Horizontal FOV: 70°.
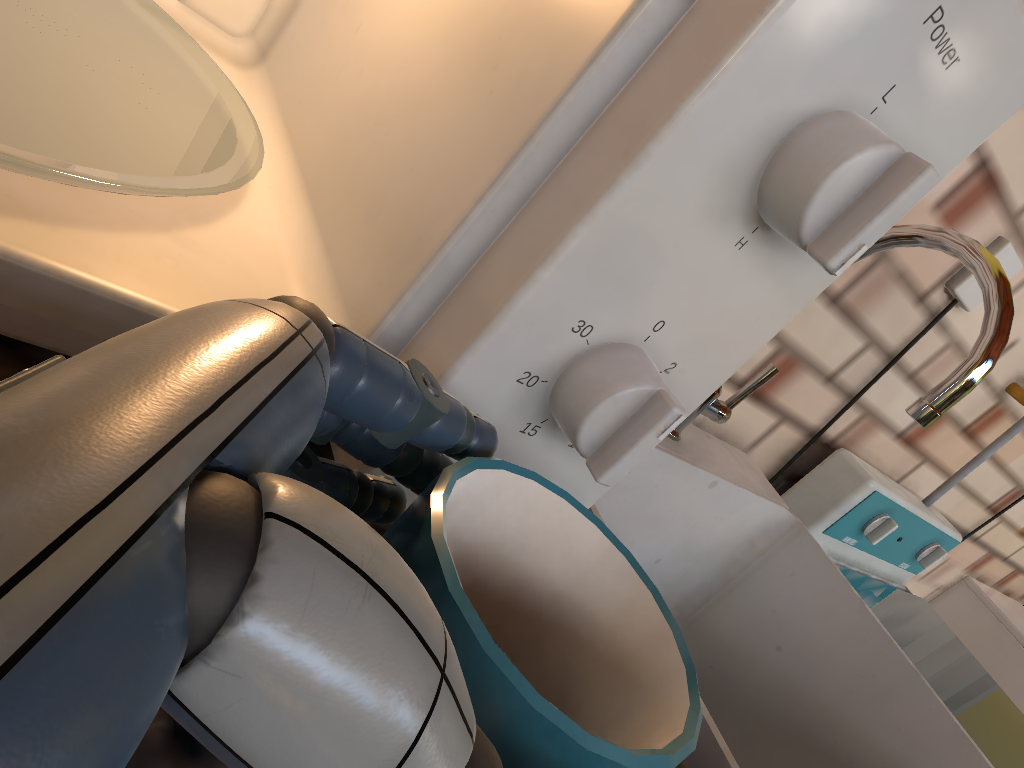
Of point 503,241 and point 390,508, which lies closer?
point 390,508

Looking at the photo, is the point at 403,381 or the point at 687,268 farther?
the point at 687,268

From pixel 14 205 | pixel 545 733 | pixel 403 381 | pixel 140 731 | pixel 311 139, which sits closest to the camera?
pixel 140 731

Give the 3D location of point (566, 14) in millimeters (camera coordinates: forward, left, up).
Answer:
(229, -17, 116)

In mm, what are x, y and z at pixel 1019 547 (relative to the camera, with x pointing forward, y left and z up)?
(1937, -1351, -435)

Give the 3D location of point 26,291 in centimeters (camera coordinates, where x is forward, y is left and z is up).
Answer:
(19.8, 13.2, 2.5)

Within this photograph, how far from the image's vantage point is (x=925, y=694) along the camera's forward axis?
2.754 ft

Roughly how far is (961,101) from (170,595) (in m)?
0.262

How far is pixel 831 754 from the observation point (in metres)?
0.879

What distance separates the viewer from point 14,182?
0.212 meters

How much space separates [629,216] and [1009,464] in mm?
1656

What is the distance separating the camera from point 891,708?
856mm

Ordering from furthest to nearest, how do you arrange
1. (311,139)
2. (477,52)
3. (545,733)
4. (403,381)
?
1. (311,139)
2. (477,52)
3. (403,381)
4. (545,733)

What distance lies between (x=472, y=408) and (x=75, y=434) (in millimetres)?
178

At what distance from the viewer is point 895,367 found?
43.00 inches

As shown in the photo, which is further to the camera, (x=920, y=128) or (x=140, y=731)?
(x=920, y=128)

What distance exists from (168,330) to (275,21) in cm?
40.9

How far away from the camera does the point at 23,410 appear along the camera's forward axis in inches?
2.82

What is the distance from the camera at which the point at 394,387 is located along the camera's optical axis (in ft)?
0.500

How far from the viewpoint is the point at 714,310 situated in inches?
10.08

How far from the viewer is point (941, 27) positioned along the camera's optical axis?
208 mm

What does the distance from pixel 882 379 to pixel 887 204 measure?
101.0 centimetres

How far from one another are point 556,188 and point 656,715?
0.150 meters
